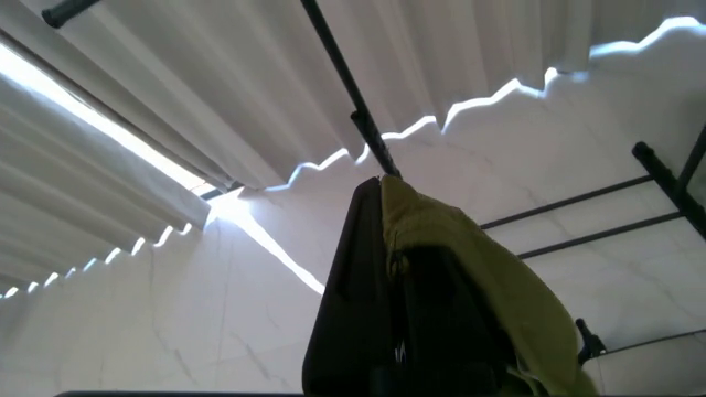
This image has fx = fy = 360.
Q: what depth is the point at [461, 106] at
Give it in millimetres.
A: Approximately 1570 mm.
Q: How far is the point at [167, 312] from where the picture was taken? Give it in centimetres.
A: Around 165.3 cm.
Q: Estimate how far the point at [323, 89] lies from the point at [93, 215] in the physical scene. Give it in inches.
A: About 52.4 in apart.
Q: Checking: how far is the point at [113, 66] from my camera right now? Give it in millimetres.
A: The point at [113, 66] sits about 1226 mm away.
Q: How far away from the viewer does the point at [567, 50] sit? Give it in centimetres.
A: It's roughly 136.5 cm from the lens.
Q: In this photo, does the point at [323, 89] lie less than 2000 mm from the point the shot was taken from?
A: yes
